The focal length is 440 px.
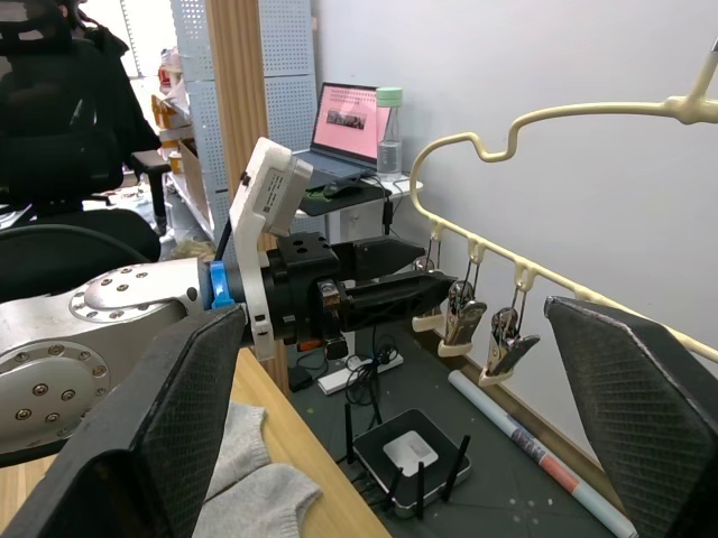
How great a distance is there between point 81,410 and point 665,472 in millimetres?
230

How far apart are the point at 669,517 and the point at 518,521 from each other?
3.629ft

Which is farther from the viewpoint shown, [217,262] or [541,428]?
[541,428]

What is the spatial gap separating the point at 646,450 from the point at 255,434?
40.6cm

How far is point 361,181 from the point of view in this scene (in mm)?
1295

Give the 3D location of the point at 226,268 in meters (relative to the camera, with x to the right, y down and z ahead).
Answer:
(-0.079, 0.001, 0.251)

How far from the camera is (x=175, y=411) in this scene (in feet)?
0.224

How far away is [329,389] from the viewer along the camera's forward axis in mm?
1285

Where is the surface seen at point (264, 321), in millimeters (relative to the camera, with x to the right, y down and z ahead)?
(-53, 29, 235)

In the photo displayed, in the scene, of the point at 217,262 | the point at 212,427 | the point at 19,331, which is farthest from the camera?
the point at 217,262

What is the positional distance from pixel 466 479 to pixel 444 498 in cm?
9.9

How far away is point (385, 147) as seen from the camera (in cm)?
131.7

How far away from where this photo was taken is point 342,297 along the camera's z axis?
250 millimetres

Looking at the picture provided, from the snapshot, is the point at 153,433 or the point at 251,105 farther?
the point at 251,105

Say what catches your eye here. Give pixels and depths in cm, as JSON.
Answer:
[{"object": "laptop", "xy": [356, 122], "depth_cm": 146.6}]

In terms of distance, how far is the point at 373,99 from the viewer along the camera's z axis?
1.409 metres

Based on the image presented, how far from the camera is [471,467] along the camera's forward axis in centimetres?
109.6

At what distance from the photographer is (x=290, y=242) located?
0.267 m
